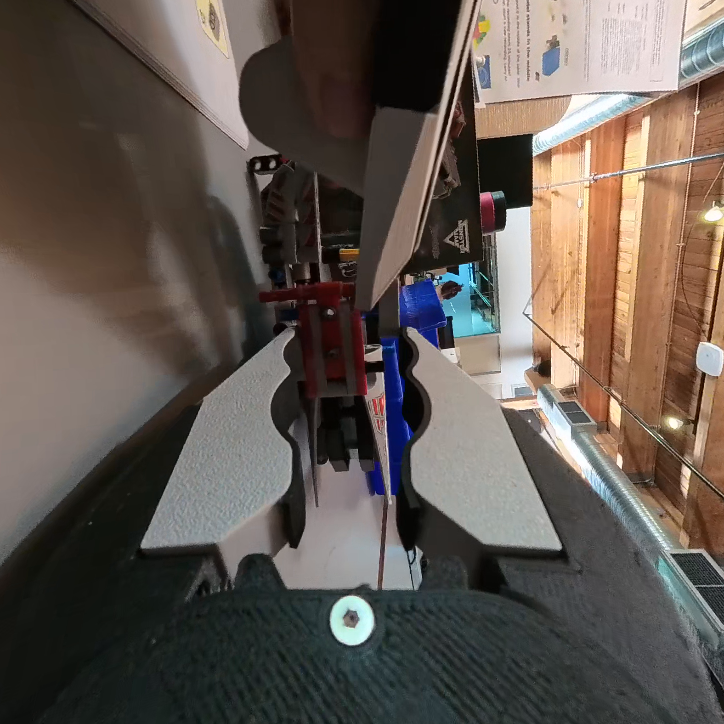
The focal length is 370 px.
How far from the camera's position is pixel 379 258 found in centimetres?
12.0

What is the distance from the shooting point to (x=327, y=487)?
0.260m

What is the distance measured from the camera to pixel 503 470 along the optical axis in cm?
7.7

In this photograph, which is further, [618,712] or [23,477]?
[23,477]

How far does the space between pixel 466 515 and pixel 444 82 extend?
93 millimetres

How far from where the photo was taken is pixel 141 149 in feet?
0.373

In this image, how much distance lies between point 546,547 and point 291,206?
0.140 meters

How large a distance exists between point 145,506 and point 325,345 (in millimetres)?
91

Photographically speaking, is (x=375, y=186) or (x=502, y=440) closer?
(x=502, y=440)

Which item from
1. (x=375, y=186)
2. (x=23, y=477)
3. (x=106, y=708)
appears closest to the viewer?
(x=106, y=708)

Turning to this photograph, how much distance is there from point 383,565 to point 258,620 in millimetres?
441

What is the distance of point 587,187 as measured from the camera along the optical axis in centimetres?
491.9

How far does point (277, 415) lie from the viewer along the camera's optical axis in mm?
93

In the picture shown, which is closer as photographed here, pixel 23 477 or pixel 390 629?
pixel 390 629

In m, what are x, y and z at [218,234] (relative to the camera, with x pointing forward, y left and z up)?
(0.154, 0.061, 0.054)

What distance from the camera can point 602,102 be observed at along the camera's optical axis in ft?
11.588

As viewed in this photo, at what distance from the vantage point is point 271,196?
0.149 m

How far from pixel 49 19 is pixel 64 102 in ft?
0.065

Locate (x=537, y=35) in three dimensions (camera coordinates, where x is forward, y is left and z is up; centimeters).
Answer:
(42.2, -19.6, 36.7)

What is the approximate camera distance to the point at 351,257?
0.164m

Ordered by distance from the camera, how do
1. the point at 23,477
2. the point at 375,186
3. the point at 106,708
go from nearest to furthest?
the point at 106,708, the point at 23,477, the point at 375,186

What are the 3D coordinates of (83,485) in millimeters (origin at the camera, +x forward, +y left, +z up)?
(82, 63, -28)

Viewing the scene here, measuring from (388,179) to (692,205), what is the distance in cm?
504.7
